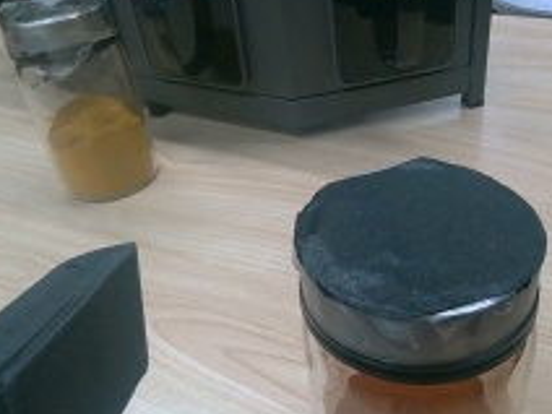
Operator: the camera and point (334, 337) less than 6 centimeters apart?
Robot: No.
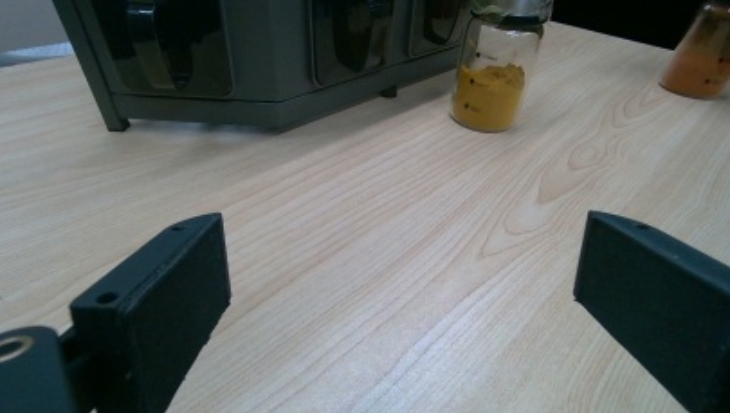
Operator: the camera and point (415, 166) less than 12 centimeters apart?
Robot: No.
